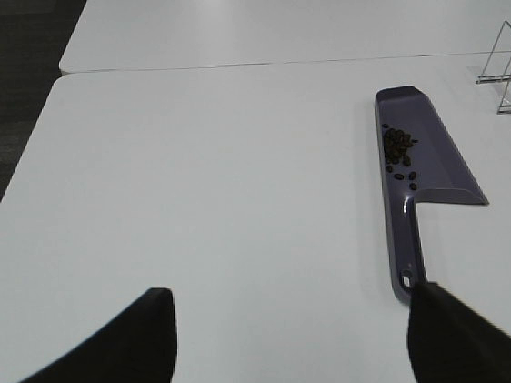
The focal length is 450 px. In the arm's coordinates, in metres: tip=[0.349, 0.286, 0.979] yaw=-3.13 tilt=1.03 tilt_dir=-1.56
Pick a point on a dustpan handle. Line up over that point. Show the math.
Dustpan handle: at (407, 260)
Where the gripper would land: below the image
Offset right in the image ≈ 0.122 m
Offset up in the image ≈ 0.171 m
Image right, in the arm's axes = (cos(yaw), sin(yaw)) = (cos(-3.13), sin(-3.13)) = (-1.000, -0.012)
Image up, in the arm's axes = (-sin(yaw), cos(yaw)) = (0.012, -1.000)
Move = offset right × image right + offset up × image up = 0.122 × (-1.000, -0.012) + 0.171 × (0.012, -1.000) = (-0.120, -0.172) m
Target = tip + move = (0.349, 0.286) + (-0.120, -0.172) = (0.229, 0.114) m
Distance to move = √((-0.120)² + (-0.172)²) = 0.210 m
Lined up before the move (within 0.02 m)? 0.210 ≥ 0.02, so no
